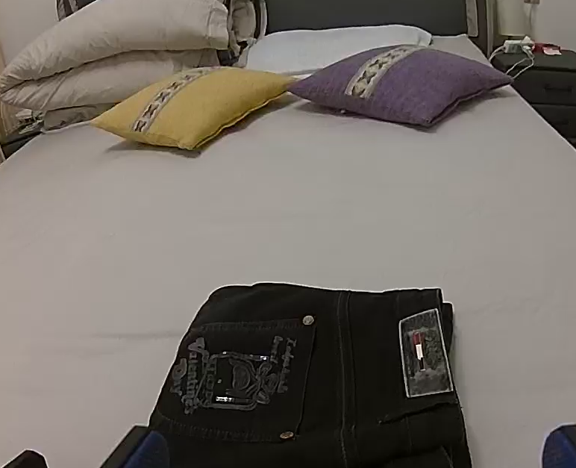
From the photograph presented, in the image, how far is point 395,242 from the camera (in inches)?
23.99

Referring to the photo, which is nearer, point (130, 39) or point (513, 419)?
point (513, 419)

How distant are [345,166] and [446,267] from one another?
1.135ft

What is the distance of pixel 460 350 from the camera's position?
0.427m

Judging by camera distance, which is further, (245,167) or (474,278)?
(245,167)

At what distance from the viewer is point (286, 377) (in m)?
0.391

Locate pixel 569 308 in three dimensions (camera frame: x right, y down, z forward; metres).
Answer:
(0.319, 0.079, 0.449)

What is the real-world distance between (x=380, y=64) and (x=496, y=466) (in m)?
0.966

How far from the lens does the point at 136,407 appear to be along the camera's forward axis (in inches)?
16.84

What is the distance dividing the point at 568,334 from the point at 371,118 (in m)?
0.737

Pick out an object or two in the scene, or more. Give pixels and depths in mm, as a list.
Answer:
- nightstand (551, 80): 1659 mm

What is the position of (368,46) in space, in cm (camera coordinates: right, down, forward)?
(26.7, -68.4, 155.4)

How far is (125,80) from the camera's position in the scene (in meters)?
1.517

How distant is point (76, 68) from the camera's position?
156.0cm

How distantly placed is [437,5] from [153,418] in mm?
1970

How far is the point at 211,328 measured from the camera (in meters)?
0.446

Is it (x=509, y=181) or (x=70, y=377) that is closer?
(x=70, y=377)

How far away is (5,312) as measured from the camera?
2.023 feet
